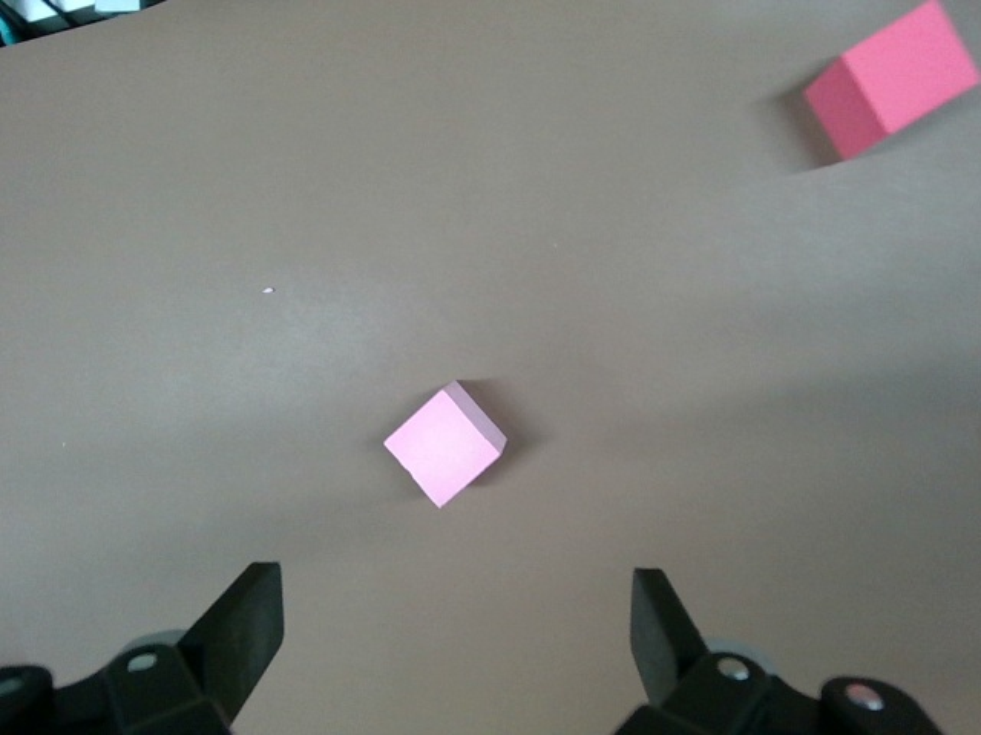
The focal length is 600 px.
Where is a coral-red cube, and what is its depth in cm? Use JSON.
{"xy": [897, 80], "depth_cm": 37.0}
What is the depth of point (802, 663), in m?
0.47
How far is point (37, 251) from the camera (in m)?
0.51
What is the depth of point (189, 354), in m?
0.50
